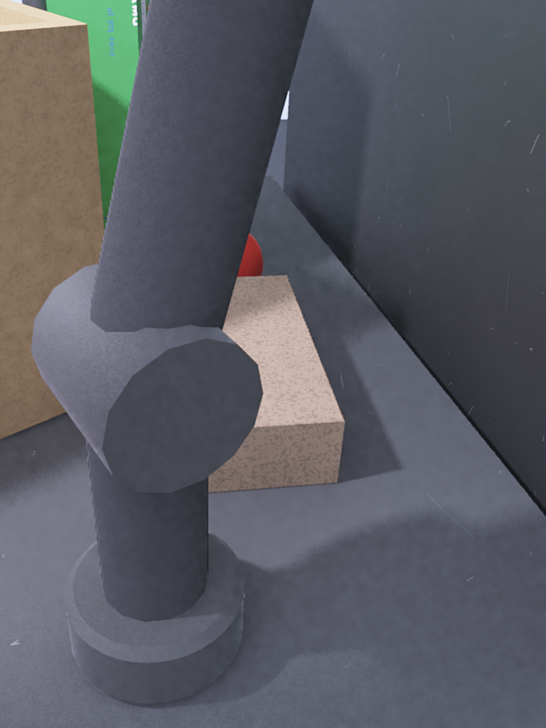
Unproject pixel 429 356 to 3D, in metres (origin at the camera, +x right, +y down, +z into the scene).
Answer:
(0.119, -0.006, 0.566)

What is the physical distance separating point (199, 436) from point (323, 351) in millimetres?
305

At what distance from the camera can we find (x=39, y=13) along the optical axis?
38.5cm

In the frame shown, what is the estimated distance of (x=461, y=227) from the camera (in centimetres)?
50.0

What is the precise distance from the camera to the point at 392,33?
22.28 inches

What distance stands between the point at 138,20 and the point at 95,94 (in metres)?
0.053

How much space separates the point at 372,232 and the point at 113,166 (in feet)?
0.777

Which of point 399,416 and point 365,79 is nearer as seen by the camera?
point 399,416

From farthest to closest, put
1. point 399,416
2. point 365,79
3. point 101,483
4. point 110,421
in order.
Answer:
point 365,79 → point 399,416 → point 101,483 → point 110,421

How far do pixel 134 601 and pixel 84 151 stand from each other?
23.3cm

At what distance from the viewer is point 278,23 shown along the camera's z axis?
0.199m

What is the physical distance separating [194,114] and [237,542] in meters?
0.241

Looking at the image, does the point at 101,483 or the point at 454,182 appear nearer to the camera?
the point at 101,483

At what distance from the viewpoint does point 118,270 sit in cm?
22.6

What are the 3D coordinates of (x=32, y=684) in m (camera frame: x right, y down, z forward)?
(-0.101, 0.134, 0.312)

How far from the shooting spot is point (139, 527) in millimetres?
270

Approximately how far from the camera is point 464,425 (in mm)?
476

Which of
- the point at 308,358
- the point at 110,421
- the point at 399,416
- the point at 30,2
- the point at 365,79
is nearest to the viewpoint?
the point at 110,421

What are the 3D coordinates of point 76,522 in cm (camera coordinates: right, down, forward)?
(-10.3, 8.3, 39.0)

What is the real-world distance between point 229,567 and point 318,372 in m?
0.147

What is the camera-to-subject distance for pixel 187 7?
196mm

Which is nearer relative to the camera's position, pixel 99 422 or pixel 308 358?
pixel 99 422

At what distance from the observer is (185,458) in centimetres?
24.7
